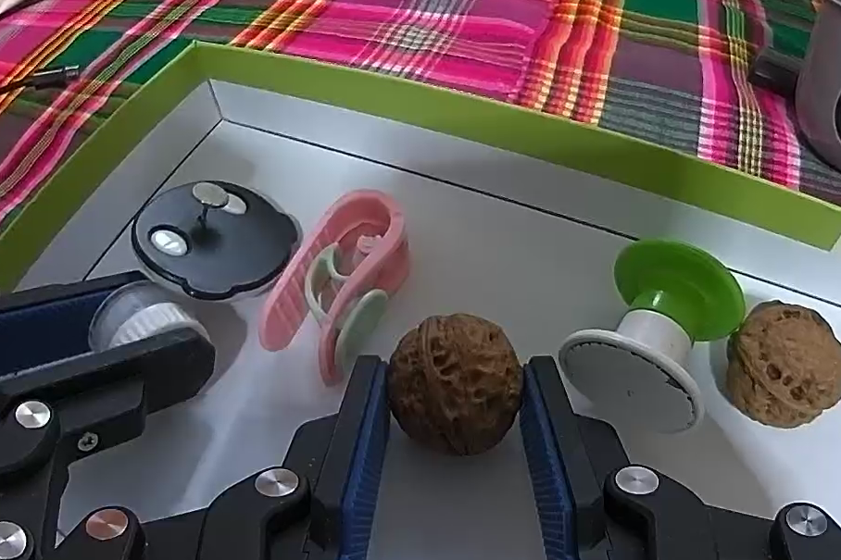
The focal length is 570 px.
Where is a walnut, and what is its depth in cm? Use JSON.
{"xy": [455, 379], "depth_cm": 10.8}
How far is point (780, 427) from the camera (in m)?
0.11
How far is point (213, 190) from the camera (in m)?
0.14
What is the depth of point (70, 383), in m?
0.09
